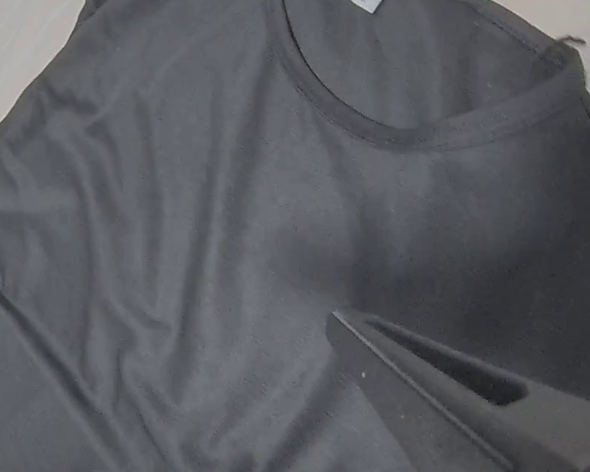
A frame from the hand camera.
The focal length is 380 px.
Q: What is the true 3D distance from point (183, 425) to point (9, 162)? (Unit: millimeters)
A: The vector from point (183, 425) to point (9, 162) has a length of 303 mm.
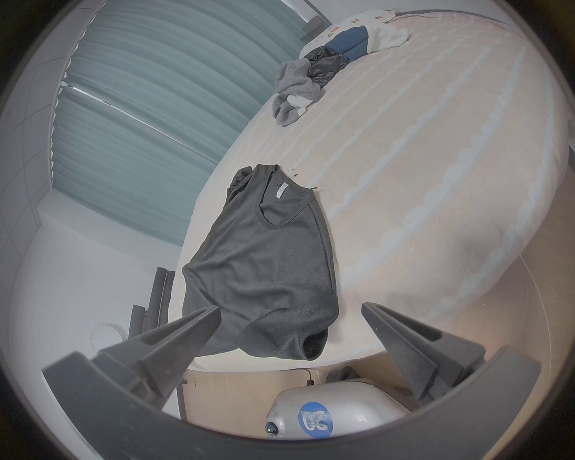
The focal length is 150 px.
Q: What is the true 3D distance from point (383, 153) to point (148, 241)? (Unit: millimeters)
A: The vector from point (383, 153) to point (148, 241) has a length of 2954 mm.
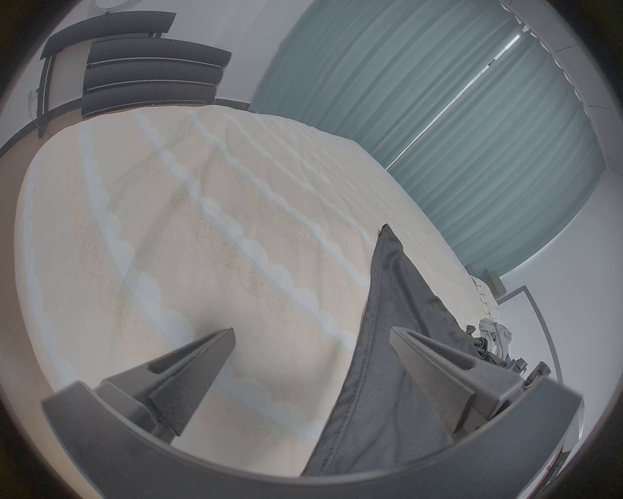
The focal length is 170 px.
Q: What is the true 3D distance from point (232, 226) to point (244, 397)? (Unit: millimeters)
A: The vector from point (232, 226) to point (244, 397) has a length of 123 mm.
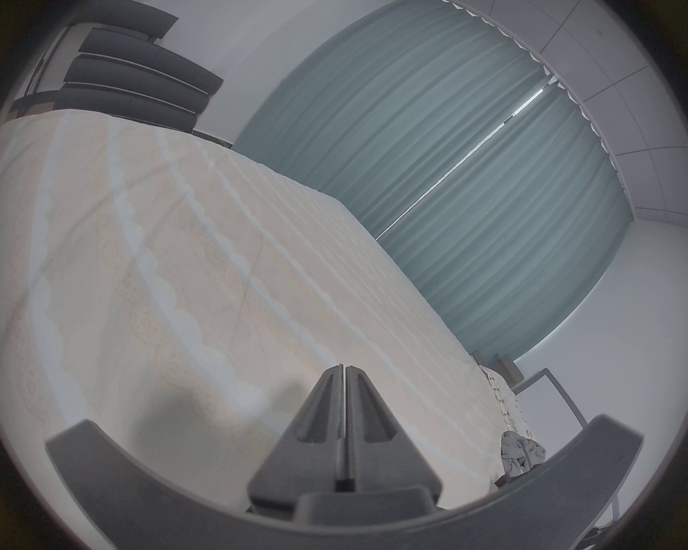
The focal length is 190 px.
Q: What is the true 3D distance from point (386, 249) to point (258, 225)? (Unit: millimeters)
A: The vector from point (386, 249) to point (258, 225) has a length of 1175 mm.
